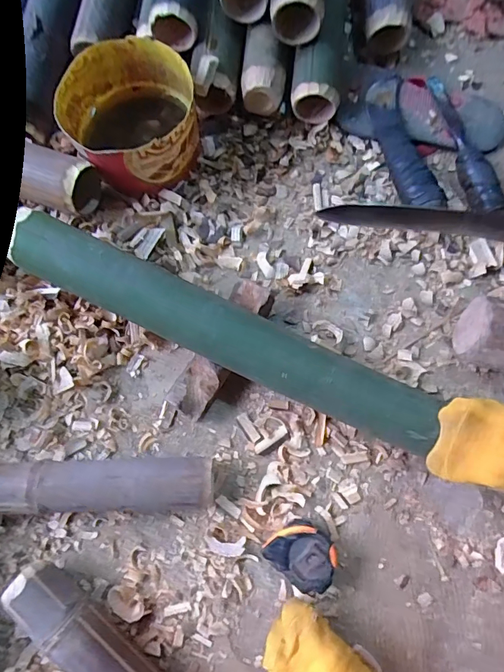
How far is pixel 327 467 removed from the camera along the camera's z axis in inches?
19.23

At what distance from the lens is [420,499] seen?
47.9 cm

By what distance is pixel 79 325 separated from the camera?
1.658 ft

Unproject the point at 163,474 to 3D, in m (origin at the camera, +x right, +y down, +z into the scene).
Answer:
(-0.090, 0.141, 0.446)

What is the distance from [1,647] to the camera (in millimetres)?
456

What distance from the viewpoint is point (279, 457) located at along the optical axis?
0.490 m

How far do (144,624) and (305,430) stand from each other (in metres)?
0.262

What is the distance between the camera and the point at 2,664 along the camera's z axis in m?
0.451

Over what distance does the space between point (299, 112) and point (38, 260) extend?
363 millimetres

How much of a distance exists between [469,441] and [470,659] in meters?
0.235

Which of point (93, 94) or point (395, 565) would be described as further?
point (93, 94)

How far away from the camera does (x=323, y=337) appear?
1.689 feet

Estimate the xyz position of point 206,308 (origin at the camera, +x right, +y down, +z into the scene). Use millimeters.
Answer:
(-45, -27, 435)

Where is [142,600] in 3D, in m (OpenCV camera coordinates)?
(-0.116, 0.279, 0.463)

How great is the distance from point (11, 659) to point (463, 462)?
49.3 cm

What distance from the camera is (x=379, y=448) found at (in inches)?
19.17

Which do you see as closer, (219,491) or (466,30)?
(219,491)

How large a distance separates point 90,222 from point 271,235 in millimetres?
222

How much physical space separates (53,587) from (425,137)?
2.154 ft

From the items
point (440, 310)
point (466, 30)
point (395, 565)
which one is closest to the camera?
point (395, 565)

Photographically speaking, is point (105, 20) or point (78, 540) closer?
point (78, 540)

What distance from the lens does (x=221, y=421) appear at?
0.505 metres

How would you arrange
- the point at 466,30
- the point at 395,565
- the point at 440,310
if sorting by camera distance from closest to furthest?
the point at 395,565 → the point at 440,310 → the point at 466,30
